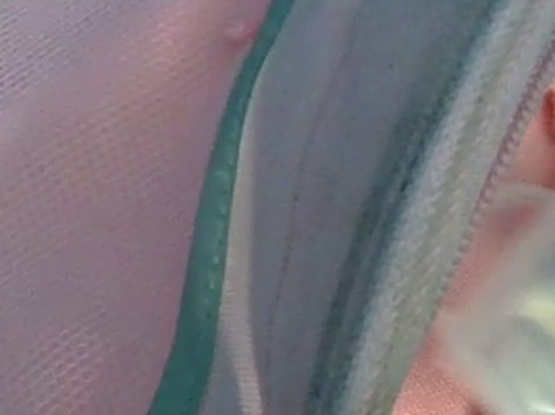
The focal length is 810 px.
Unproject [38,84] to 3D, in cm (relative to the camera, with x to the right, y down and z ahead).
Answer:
(-4.9, -2.5, 17.0)

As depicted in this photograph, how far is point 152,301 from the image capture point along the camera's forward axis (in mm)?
156

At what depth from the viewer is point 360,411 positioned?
74 mm

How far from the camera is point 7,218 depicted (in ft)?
0.522

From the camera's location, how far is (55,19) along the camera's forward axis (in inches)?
6.99

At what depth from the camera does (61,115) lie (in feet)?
0.549

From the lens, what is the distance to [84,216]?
161 millimetres

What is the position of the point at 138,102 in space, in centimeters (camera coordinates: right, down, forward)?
(-2.9, -2.1, 16.9)

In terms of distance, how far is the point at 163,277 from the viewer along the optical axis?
0.158 metres

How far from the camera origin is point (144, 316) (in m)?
0.155

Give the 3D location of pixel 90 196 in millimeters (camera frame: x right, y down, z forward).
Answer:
(-37, -2, 162)

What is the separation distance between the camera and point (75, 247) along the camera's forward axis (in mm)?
159
